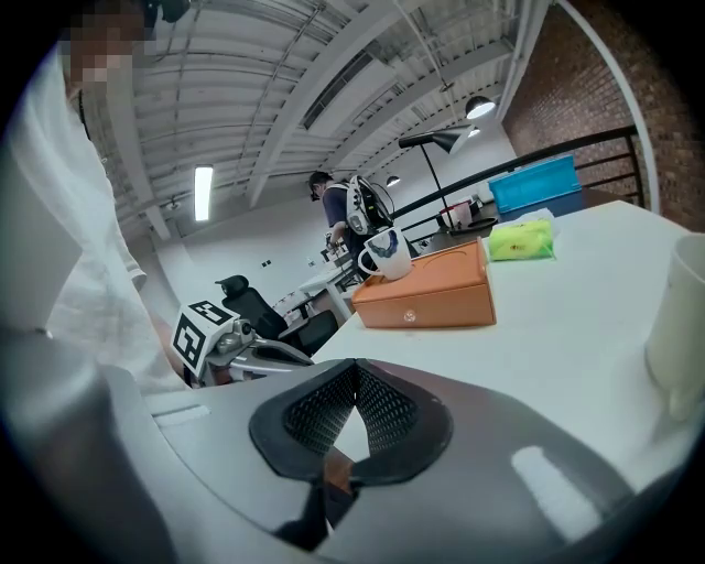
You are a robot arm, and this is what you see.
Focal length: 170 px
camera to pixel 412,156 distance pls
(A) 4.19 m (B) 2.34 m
A
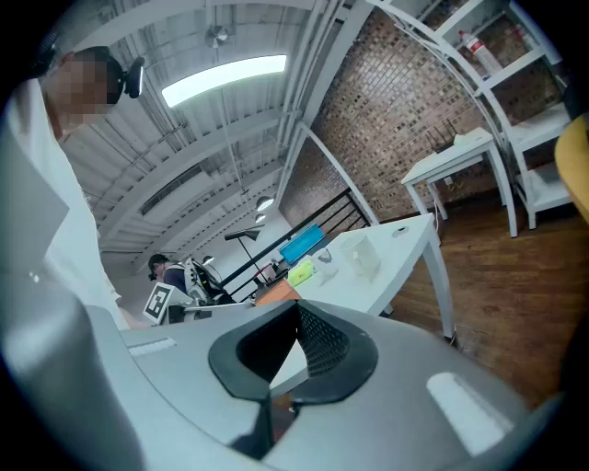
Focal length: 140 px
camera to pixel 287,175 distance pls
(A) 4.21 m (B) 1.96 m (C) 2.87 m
A
